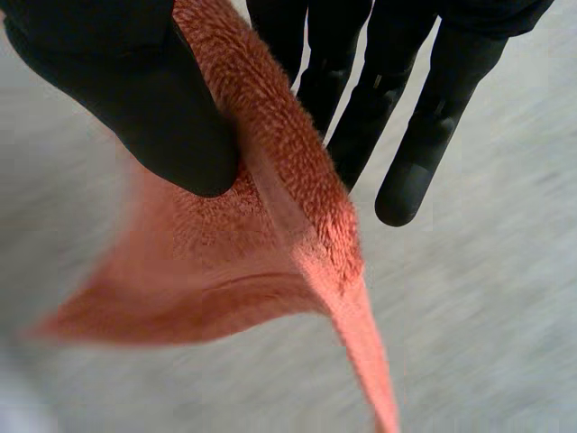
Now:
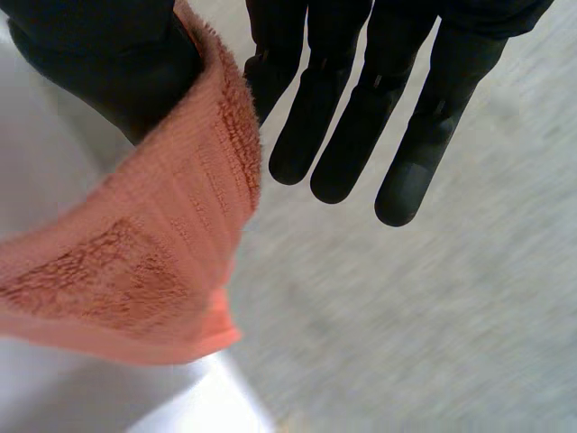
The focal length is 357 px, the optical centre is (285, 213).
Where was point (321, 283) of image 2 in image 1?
[186, 364]
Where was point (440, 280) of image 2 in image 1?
[306, 356]
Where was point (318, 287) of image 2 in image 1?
[183, 368]
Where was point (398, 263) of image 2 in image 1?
[266, 340]
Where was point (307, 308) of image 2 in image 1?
[169, 392]
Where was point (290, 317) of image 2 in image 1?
[149, 405]
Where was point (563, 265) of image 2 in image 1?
[411, 338]
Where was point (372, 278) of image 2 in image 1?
[240, 356]
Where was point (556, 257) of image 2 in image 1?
[405, 330]
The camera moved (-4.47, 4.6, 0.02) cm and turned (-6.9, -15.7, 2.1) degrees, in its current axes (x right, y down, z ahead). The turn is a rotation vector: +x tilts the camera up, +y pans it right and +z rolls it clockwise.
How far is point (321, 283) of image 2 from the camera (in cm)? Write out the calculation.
Match in image 1: (186, 364)
Lens distortion: small
With the camera's turn undone = (186, 364) rotated by (6.9, 15.7, -2.1) degrees = (293, 313)
Disparity in y = 313 − 283 = 30 px
Pixels from centre = 313 − 213 = 100 px
Depth = (focal length × move down − pixels from centre × move ahead) / disparity = (357 × 4.6 − 100 × 0.02) / 30 = (1642.2 − 2) / 30 = 1640.2 / 30 = 54.7 cm
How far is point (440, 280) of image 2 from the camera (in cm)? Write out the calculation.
Match in image 1: (306, 356)
Lens distortion: small
With the camera's turn undone = (306, 356) rotated by (6.9, 15.7, -2.1) degrees = (410, 312)
Disparity in y = 312 − 280 = 32 px
Pixels from centre = 312 − 213 = 99 px
Depth = (focal length × move down − pixels from centre × move ahead) / disparity = (357 × 4.6 − 99 × 0.02) / 32 = (1642.2 − 1.98) / 32 = 1640.22 / 32 = 51.3 cm
